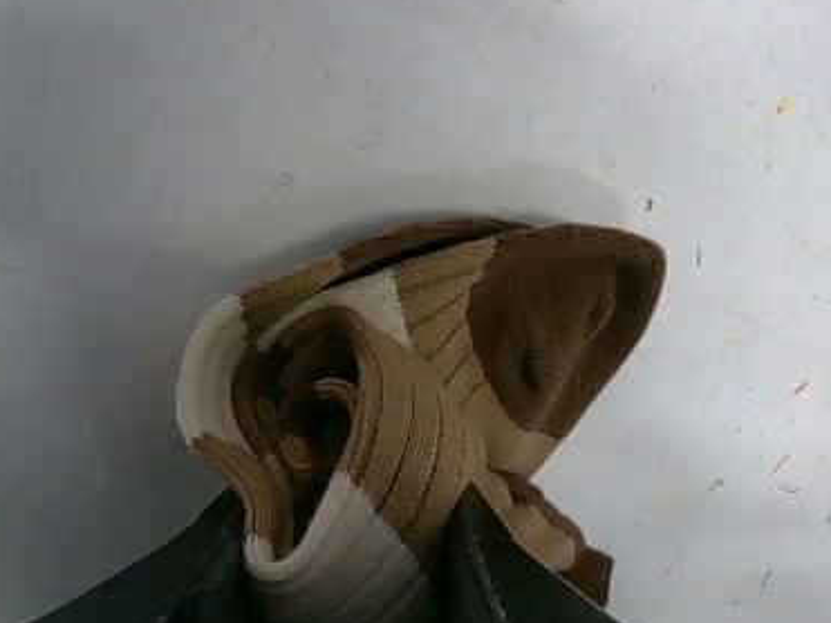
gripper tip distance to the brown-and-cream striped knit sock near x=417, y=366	1.0 inches
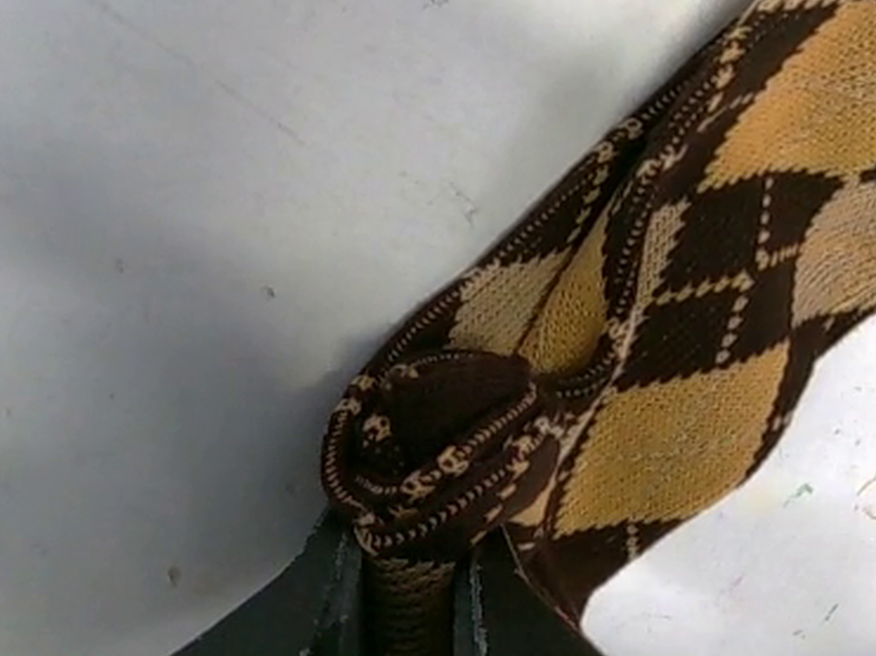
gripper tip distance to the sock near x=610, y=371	1.7 inches
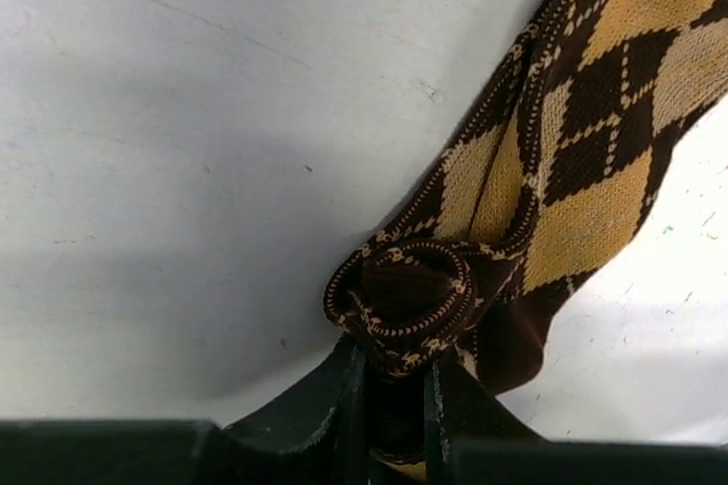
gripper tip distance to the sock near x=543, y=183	2.3 inches
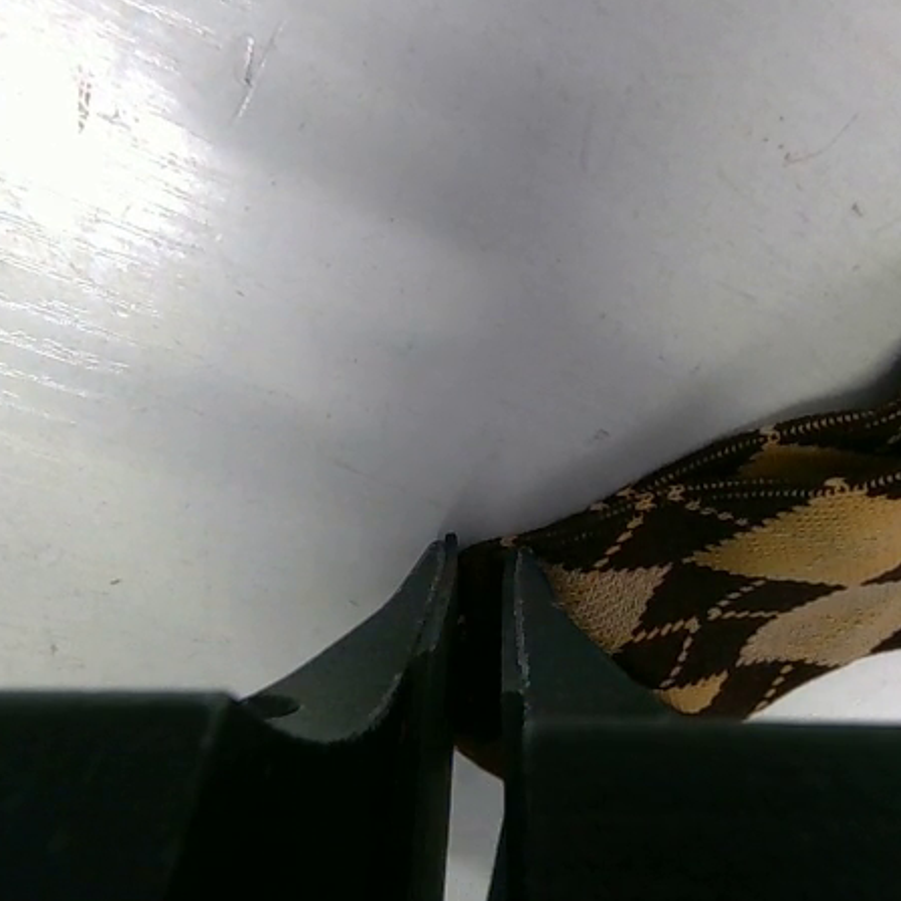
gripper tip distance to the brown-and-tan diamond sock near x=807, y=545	2.4 inches
